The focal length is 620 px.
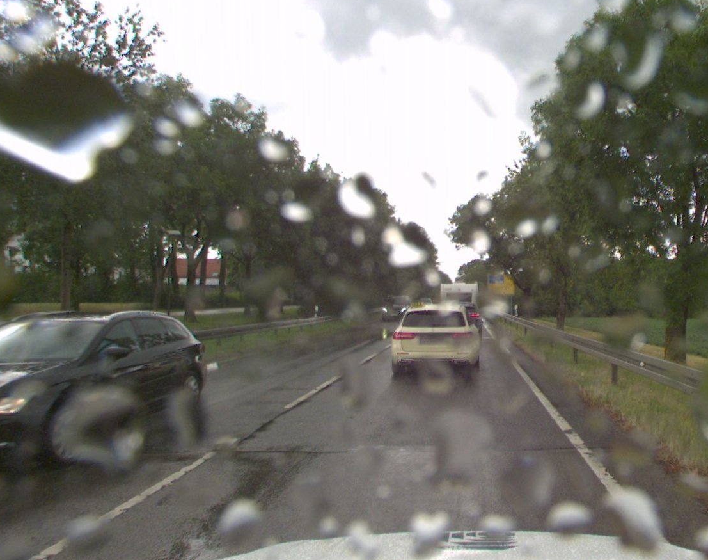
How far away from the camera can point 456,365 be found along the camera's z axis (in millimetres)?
11944

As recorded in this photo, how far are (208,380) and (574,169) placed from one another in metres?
8.83

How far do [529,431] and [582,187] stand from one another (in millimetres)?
9410

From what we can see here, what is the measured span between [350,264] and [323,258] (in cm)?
430

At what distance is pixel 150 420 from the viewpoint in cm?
792

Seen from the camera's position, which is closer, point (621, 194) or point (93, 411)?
point (93, 411)

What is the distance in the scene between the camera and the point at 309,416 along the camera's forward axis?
845 centimetres

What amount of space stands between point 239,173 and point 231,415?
2915 cm

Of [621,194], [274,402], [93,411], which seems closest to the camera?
[93,411]

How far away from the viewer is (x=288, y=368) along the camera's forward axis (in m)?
14.4

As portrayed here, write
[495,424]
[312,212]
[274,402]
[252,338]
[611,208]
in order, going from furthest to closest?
1. [312,212]
2. [252,338]
3. [611,208]
4. [274,402]
5. [495,424]

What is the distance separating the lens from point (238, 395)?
1067 cm

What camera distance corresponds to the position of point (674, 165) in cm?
1257

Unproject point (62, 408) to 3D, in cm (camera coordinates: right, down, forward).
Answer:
(-282, 128, 672)

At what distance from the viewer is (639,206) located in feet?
43.7

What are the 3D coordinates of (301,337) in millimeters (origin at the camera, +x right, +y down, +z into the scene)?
(-2016, 2414, 26853)

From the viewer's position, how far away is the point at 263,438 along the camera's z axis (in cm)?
708

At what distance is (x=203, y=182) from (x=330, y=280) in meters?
15.2

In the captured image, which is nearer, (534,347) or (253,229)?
(534,347)

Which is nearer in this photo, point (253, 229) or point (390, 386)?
point (390, 386)

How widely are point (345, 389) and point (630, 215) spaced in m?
7.44

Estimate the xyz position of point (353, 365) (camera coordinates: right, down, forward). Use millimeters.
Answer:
(78, 2056, 15108)

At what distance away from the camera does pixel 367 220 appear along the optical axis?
44.5 metres
